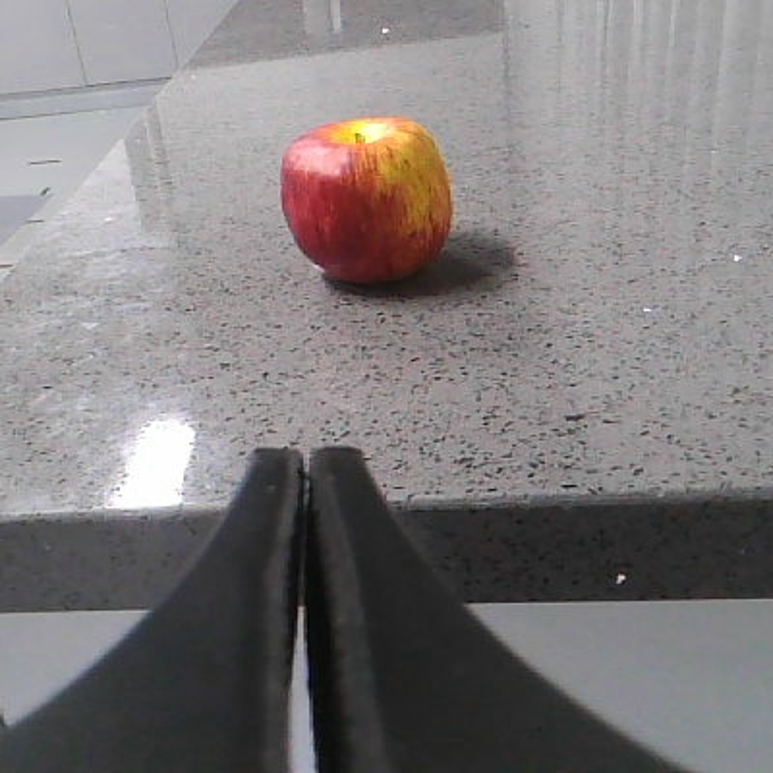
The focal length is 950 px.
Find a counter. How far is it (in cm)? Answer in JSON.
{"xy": [696, 370], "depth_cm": 31.5}
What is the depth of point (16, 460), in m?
0.318
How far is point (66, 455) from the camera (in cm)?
31.8
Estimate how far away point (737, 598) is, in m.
0.273
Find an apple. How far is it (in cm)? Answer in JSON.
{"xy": [368, 200], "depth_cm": 36.8}
